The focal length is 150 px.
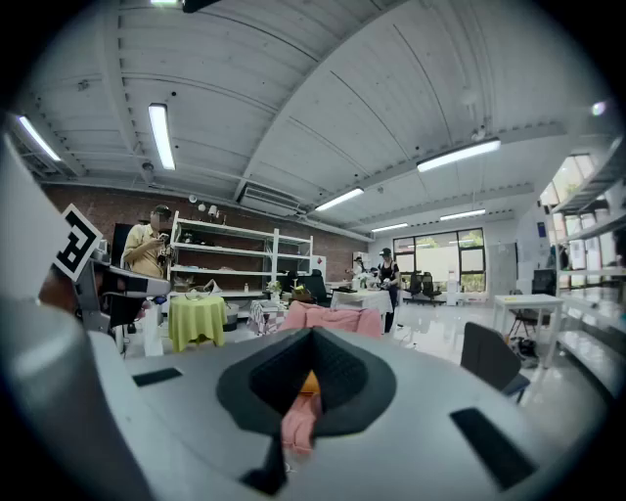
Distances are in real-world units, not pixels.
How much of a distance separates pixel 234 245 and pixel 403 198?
4078mm

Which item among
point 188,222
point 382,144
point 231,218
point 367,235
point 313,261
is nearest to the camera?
point 382,144

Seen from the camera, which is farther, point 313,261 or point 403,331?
point 313,261

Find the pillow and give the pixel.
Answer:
[308, 384]

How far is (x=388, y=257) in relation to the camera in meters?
2.48

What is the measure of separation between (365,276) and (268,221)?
2623mm

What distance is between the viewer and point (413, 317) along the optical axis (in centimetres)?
310.1

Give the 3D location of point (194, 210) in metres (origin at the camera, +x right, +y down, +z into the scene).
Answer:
(-2.521, -0.876, 2.539)

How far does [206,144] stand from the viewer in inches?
63.01

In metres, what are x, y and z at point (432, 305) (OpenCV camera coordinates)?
(3.781, 1.700, 3.844)

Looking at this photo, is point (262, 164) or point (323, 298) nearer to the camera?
point (262, 164)

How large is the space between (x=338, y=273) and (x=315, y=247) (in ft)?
4.21

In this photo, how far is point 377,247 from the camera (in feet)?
18.07

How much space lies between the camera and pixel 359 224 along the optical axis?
470.8 centimetres

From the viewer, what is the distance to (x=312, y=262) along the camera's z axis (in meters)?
3.66

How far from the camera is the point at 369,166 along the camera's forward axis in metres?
2.23

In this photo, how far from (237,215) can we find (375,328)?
3.44 m

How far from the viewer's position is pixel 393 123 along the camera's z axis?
132.6 cm
